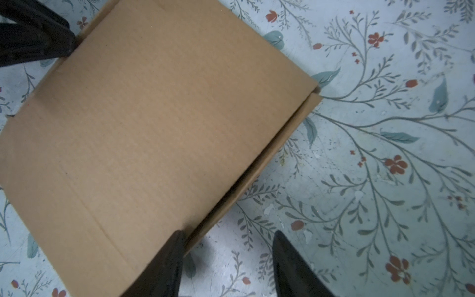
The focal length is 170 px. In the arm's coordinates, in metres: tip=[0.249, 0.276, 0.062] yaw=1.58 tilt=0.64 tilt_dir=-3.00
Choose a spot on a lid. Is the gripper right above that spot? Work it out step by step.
Lid: at (154, 128)
Where the gripper would land: (232, 216)
Offset right in the picture ~ -0.046 m
Offset up in the picture ~ 0.061 m
Picture right, in the arm's axes = (cos(yaw), sin(yaw)) = (cos(1.58), sin(1.58)) = (-0.009, 1.000)
Picture up, in the arm's axes = (-sin(yaw), cos(yaw)) = (-1.000, -0.009)
Move = offset right * picture right + offset up * picture up = -0.046 * (-0.009, 1.000) + 0.061 * (-1.000, -0.009) = (-0.061, -0.047) m
Target = tip + move = (0.249, 0.276) + (-0.061, -0.047) = (0.188, 0.229) m
Distance to move = sqrt((-0.061)**2 + (-0.047)**2) = 0.077 m
Lined up (within 0.02 m)? 0.077 >= 0.02, so no
